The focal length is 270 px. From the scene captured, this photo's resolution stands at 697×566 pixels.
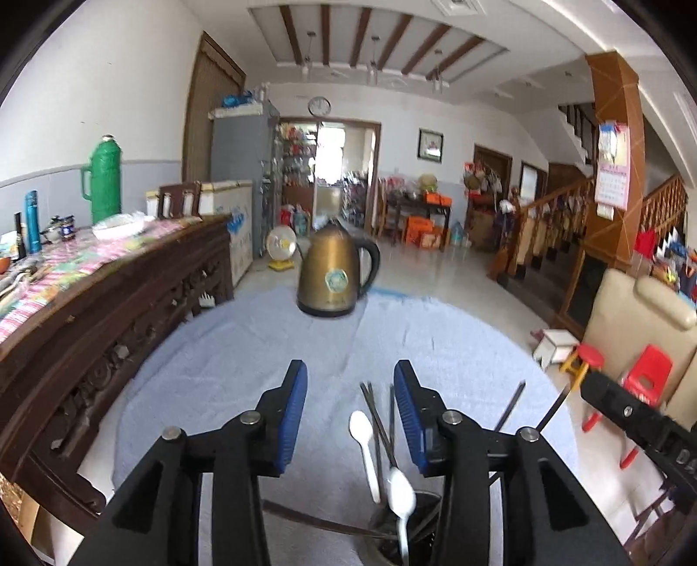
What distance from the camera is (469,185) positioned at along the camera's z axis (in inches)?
164.44

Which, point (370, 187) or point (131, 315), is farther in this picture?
point (370, 187)

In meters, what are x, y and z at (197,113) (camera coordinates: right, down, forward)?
(-1.434, -1.766, 1.792)

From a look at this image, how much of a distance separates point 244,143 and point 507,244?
10.359 feet

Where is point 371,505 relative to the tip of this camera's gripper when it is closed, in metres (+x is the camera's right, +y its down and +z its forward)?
(0.028, 0.207, 0.112)

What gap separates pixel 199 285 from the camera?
0.680m

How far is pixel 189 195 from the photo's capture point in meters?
1.094

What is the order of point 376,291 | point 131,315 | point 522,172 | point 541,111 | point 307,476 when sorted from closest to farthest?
point 307,476
point 131,315
point 376,291
point 541,111
point 522,172

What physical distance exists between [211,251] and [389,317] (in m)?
0.554

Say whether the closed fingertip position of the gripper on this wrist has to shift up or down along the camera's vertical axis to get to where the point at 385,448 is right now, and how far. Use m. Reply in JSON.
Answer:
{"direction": "down", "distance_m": 0.168}

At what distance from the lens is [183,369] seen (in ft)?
1.355

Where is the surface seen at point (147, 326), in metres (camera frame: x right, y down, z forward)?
(-0.406, 0.056, 0.428)

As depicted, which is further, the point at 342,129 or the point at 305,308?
the point at 342,129

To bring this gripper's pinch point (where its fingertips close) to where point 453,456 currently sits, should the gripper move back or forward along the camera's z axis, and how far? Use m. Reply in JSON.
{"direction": "back", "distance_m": 0.075}

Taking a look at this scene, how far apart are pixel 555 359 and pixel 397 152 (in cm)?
390.9

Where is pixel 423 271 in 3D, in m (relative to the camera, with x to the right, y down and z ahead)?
(0.866, -0.317, 2.965)

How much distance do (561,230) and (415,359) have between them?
347.4cm

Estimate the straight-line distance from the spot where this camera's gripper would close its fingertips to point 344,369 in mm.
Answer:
356

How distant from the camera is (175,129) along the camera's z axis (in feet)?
5.040

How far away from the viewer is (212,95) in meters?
1.947

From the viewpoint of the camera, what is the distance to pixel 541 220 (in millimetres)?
2504

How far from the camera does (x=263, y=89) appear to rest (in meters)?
2.064

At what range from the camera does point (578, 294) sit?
165.0 cm

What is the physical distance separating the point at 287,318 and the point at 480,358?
0.451 metres

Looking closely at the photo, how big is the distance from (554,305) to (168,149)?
3668 millimetres

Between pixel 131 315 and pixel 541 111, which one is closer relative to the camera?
pixel 131 315

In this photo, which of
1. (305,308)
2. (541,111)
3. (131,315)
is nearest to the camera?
(131,315)
